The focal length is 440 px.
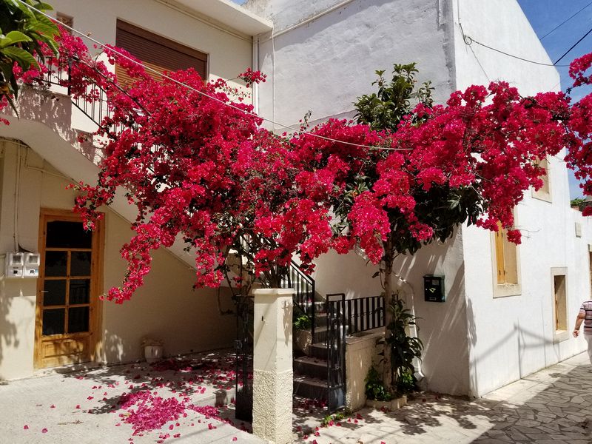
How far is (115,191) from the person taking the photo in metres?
6.00

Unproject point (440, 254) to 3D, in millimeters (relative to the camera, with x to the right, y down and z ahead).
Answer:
(2158, 480, 6621)

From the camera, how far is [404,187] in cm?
497

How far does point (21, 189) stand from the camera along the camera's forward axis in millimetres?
6320

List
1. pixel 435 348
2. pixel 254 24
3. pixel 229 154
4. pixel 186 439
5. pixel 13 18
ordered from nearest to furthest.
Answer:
pixel 13 18 < pixel 186 439 < pixel 229 154 < pixel 435 348 < pixel 254 24

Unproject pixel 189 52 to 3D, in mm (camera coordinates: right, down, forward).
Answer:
(-2067, -3306, 8641)

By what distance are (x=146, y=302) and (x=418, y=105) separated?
5410mm

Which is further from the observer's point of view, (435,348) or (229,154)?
(435,348)

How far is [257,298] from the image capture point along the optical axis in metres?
4.56

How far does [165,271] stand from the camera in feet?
26.0

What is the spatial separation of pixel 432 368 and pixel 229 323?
417cm

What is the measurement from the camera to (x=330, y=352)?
5.24 metres

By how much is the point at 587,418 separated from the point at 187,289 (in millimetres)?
6411

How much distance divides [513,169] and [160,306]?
5997mm

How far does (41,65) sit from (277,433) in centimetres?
511

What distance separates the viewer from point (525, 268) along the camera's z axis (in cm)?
816

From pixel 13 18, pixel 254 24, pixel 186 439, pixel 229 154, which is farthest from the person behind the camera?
pixel 254 24

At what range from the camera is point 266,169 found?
215 inches

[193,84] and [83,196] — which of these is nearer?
[193,84]

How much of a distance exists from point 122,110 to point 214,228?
2162 mm

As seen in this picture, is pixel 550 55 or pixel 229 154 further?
pixel 550 55

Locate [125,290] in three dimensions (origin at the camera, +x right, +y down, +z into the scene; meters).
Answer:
(-1.81, 0.73, 4.71)

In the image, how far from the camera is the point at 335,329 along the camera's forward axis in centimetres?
525
